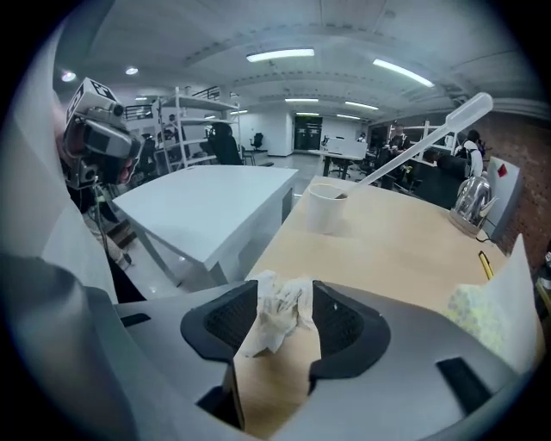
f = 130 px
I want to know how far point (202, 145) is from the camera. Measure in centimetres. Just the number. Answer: 300.9
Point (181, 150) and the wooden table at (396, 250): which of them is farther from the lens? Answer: point (181, 150)
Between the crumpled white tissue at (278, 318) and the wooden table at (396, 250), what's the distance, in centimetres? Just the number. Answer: 22.0
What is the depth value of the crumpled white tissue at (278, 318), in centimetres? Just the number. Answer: 11.0
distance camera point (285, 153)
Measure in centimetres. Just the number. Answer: 591.8
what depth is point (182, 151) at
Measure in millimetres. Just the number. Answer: 1782
